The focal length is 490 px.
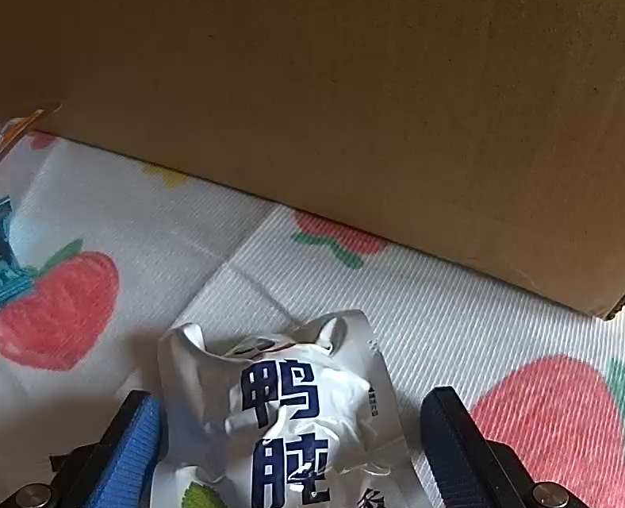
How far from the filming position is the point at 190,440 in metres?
0.103

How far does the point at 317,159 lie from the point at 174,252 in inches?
2.17

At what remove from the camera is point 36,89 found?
7.04 inches

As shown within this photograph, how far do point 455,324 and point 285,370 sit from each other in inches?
2.28

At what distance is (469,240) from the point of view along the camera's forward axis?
14.3 cm

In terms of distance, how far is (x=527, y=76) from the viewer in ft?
0.321

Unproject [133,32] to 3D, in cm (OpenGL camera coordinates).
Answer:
(-5.5, 7.0, -13.4)

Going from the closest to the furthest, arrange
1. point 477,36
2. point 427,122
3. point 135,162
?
1. point 477,36
2. point 427,122
3. point 135,162

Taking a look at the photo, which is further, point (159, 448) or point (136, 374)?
point (136, 374)

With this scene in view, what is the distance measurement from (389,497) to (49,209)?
0.155 m

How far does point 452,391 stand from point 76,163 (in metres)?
0.168

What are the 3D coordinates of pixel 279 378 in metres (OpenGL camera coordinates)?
(-0.007, -0.028, -0.108)

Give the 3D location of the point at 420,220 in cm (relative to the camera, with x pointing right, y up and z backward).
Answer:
(3.3, 1.0, -14.6)

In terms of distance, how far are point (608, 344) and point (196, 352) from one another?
0.413ft

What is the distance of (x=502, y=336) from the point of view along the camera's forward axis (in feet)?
0.450

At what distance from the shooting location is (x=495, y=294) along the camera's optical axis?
147 mm

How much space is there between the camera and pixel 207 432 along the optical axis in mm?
102

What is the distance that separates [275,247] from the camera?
158 millimetres

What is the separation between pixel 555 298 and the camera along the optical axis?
142 millimetres

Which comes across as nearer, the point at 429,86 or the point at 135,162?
the point at 429,86

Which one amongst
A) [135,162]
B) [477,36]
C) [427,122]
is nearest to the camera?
[477,36]

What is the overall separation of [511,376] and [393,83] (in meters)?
0.086

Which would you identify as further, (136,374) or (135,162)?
(135,162)
